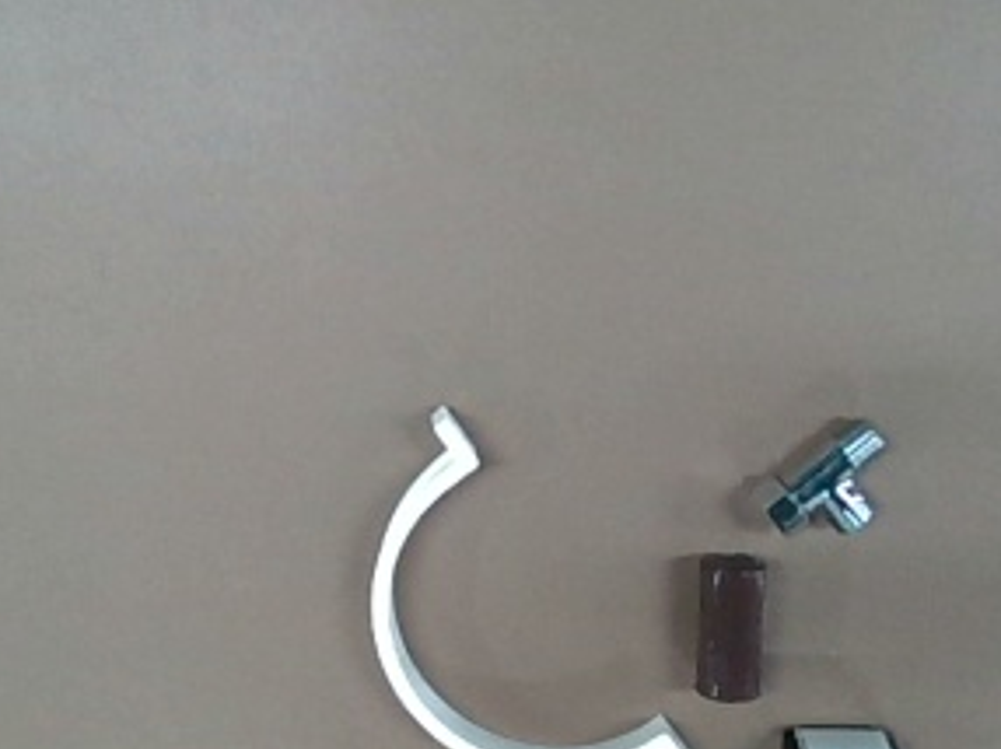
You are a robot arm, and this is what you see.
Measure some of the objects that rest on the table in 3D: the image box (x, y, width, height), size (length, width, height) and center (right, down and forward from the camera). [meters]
- dark brown cylinder: [693, 553, 73, 151], [0.064, 0.027, 0.025], [0.101, 0.111, 0.604] m

